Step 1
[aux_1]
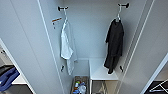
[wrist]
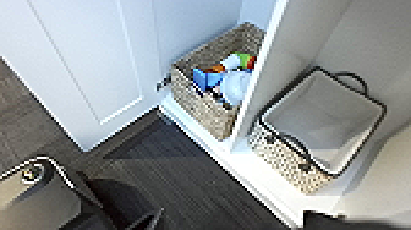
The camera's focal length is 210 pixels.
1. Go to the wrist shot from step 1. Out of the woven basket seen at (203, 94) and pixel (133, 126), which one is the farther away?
pixel (133, 126)
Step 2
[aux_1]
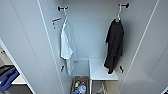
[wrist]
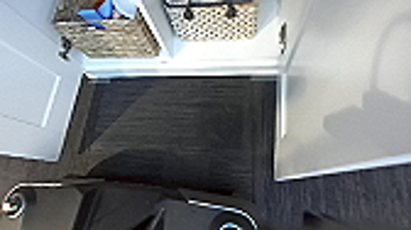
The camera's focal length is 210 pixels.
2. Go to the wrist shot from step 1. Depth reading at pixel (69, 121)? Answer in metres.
about 0.704 metres
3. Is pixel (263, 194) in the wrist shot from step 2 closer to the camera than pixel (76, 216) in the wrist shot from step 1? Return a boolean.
false
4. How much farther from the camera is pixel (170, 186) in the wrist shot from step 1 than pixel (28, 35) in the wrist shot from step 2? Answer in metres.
0.197 metres
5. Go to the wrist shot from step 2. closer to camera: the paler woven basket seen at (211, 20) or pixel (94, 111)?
the paler woven basket seen at (211, 20)
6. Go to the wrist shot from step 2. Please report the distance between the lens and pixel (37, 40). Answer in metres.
about 0.696 metres
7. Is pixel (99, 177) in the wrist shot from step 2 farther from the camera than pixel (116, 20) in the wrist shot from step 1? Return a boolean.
true
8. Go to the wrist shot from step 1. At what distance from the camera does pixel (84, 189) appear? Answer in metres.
about 0.661 metres
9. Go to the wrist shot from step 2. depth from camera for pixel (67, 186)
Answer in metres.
about 0.553 metres
